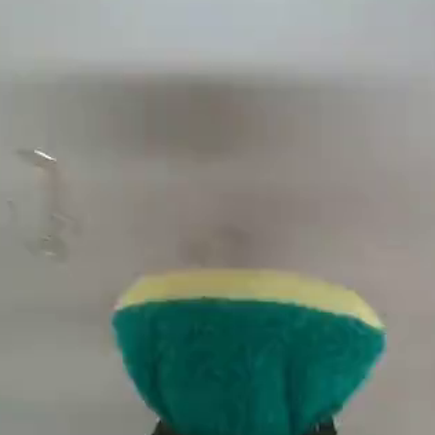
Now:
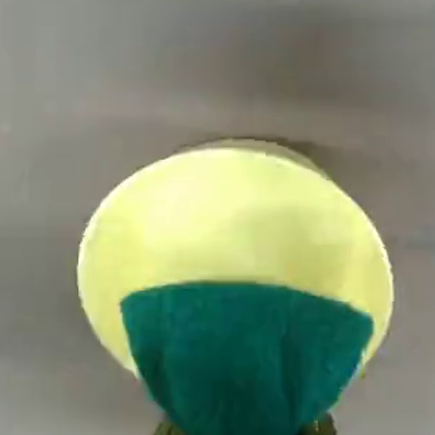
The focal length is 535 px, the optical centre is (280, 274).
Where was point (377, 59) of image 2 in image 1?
out of view
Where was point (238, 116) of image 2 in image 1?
out of view
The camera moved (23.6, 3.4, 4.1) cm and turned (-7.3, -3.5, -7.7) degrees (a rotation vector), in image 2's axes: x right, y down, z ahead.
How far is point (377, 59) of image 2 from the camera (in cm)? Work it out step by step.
In image 1: out of view, so can't triangulate
Depth by eye ≈ 19.9 cm
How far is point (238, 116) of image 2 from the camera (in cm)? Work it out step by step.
In image 1: out of view, so can't triangulate
Depth by eye ≈ 21.2 cm
